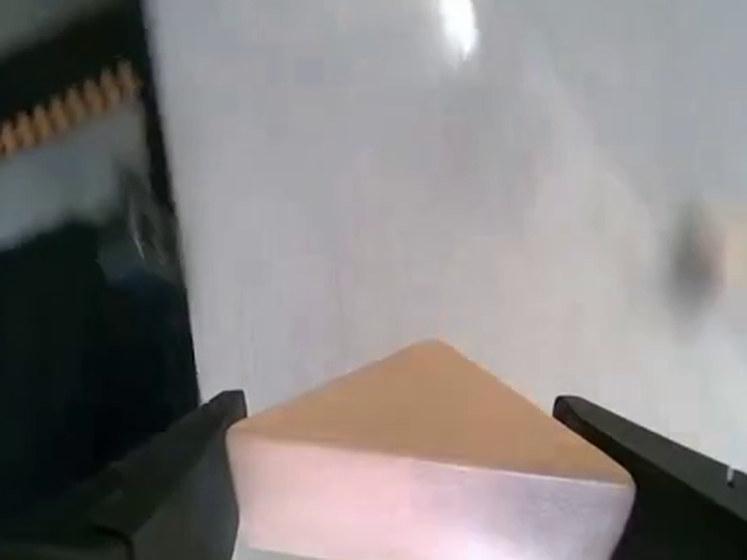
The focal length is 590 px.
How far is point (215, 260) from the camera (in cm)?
37.9
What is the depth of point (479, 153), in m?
0.35
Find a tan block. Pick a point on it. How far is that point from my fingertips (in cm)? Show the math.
Where the fingertips would meet: pixel (407, 422), depth ≈ 10.9 cm
Tan block: pixel (411, 474), depth ≈ 8.3 cm
Forward = object depth - fingertip depth = 8.3 - 10.9 = -2.6 cm
Right of the fingertips ≈ -0.2 cm
Down from the fingertips ≈ 0.3 cm
Total distance = √(forward² + right² + down²) = √((-2.6)² + (-0.2)² + 0.3²) = 2.6 cm
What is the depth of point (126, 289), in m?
0.39
